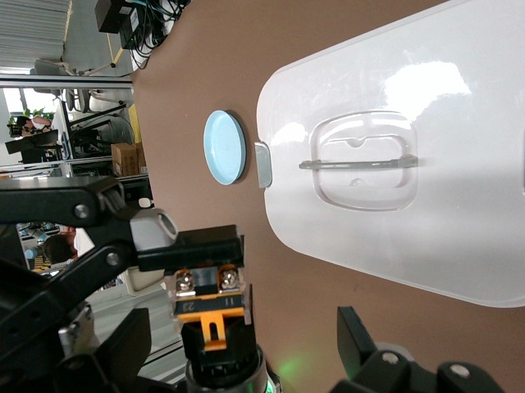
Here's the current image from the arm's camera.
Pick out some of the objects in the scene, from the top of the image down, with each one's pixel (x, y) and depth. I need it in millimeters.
black power adapter: [134, 30]; 1116 mm
light blue plate: [224, 141]; 797 mm
white plastic bin lid: [396, 150]; 289 mm

